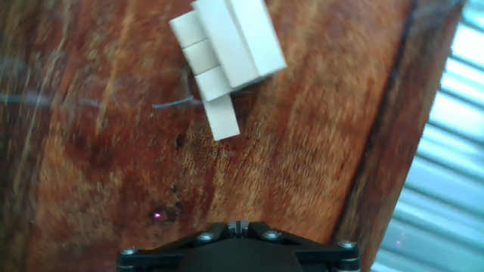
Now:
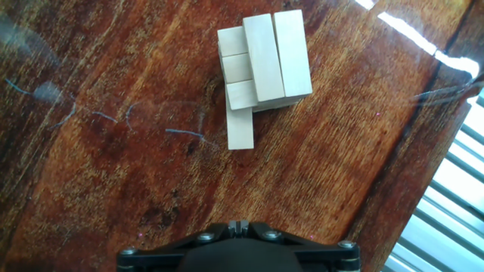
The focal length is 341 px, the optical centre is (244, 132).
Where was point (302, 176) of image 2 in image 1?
[297, 145]
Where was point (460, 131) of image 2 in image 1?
[450, 60]
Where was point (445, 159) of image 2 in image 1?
[438, 94]
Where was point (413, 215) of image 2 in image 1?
[414, 159]
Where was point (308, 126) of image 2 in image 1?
[293, 93]
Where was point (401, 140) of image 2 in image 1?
[391, 85]
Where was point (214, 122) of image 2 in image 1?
[196, 110]
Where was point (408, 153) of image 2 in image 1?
[400, 98]
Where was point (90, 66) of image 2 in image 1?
[55, 82]
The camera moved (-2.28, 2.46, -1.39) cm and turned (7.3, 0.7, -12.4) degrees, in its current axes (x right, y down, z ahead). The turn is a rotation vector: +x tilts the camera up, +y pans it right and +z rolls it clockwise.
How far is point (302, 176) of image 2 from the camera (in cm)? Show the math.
Same point in image 1: (297, 145)
Lens distortion: small
With the camera's turn undone = (297, 145) rotated by (-7.3, -0.7, 12.4) degrees = (285, 199)
Disparity in y = 199 - 176 = 23 px
Pixels from centre = 199 - 132 = 67 px
Depth = (focal length · move down - pixels from centre · move ahead) / disparity = (341 · 2.46 - 67 · (-1.39)) / 23 = (838.86 - (-93.13)) / 23 = 931.99 / 23 = 40.5 cm
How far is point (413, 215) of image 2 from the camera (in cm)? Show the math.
Same point in image 1: (414, 159)
Lens distortion: small
With the camera's turn undone = (414, 159) rotated by (-7.3, -0.7, 12.4) degrees = (398, 239)
Disparity in y = 239 - 215 = 24 px
Pixels from centre = 239 - 132 = 107 px
Depth = (focal length · move down - pixels from centre · move ahead) / disparity = (341 · 2.46 - 107 · (-1.39)) / 24 = (838.86 - (-148.73)) / 24 = 987.59 / 24 = 41.1 cm
